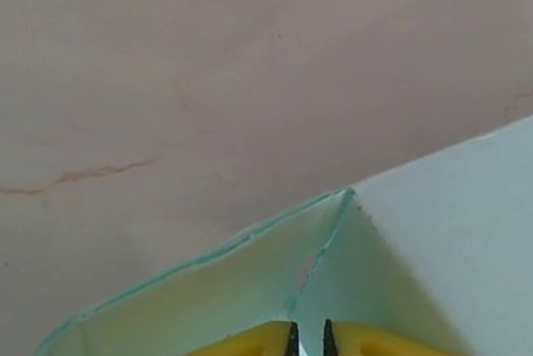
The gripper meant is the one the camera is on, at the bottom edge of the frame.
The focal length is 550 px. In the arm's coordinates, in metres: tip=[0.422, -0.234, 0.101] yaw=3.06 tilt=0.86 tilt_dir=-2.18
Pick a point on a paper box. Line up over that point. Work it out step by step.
Paper box: pixel (526, 242)
Spot straight below the gripper: (173, 326)
Offset right in the picture ≈ 0.029 m
Offset up in the picture ≈ 0.017 m
Picture right, in the arm's axes = (cos(yaw), sin(yaw)) = (cos(3.06), sin(3.06)) = (-0.997, 0.082)
Picture up, in the arm's axes = (-sin(yaw), cos(yaw)) = (-0.082, -0.997)
Move = offset right × picture right + offset up × picture up = 0.029 × (-0.997, 0.082) + 0.017 × (-0.082, -0.997) = (-0.030, -0.015) m
Goal = tip + move = (0.422, -0.234) + (-0.030, -0.015) = (0.392, -0.249) m
Distance to move = √((-0.030)² + (-0.015)²) = 0.034 m
Lined up before the move (within 0.02 m)? 0.034 ≥ 0.02, so no
